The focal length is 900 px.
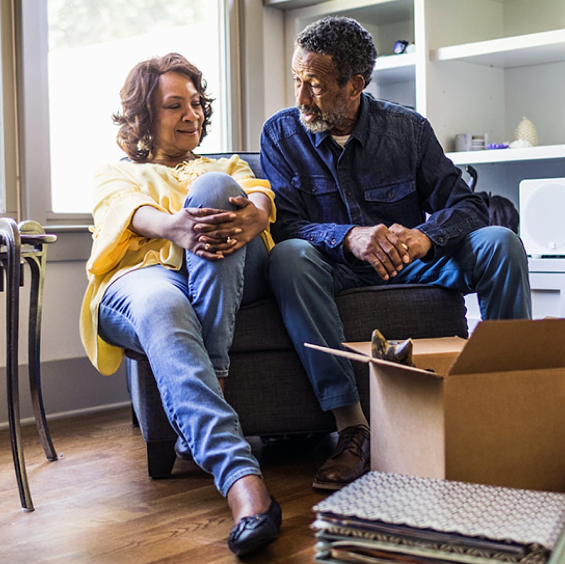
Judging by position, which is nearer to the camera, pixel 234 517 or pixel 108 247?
pixel 234 517

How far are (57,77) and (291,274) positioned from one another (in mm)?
1401

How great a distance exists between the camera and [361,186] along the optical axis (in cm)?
235

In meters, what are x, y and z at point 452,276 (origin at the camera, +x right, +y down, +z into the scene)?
(0.42, -0.01, 2.23)

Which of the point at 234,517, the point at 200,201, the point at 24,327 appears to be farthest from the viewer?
the point at 24,327

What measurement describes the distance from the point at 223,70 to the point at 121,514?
2236 mm

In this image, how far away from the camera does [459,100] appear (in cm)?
346

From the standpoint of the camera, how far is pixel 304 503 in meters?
1.83

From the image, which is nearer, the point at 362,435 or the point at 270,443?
the point at 362,435

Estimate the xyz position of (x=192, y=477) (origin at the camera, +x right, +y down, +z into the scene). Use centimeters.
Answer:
(-21, 45, 208)

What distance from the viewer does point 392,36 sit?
3805 mm

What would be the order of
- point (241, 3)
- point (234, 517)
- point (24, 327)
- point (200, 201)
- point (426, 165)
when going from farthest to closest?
point (241, 3)
point (24, 327)
point (426, 165)
point (200, 201)
point (234, 517)

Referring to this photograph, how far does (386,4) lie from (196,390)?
2.27 meters

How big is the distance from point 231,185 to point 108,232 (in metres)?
0.31

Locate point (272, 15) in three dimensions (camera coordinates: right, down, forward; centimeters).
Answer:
(-4, -110, 370)

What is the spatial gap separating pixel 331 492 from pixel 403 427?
41cm

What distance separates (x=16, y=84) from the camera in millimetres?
2853

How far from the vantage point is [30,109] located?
285cm

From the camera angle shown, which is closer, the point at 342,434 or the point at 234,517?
the point at 234,517

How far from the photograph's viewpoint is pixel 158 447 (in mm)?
2079

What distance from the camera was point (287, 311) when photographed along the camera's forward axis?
2.04 meters

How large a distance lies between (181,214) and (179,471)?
625 mm

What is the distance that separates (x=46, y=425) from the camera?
239 cm
